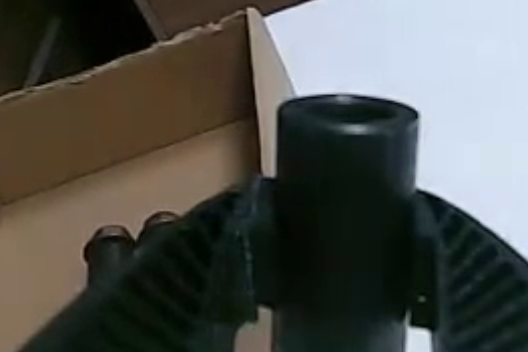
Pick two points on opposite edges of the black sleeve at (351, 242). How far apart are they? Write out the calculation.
Actual span ≈ 2.1 cm
Edge pixels: (277, 239), (417, 246)
Span in pixels = √((417 - 277)² + (246 - 239)²) = 140 px
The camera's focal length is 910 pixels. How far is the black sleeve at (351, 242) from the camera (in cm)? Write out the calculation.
Depth = focal length · actual span / span in pixels = 910 · 2.1 / 140 = 13.7 cm
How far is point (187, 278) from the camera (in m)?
0.112
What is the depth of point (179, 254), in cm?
11.6
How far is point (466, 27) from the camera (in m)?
0.376
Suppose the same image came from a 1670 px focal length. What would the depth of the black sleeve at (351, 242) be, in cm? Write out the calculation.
Depth = focal length · actual span / span in pixels = 1670 · 2.1 / 140 = 25.1 cm
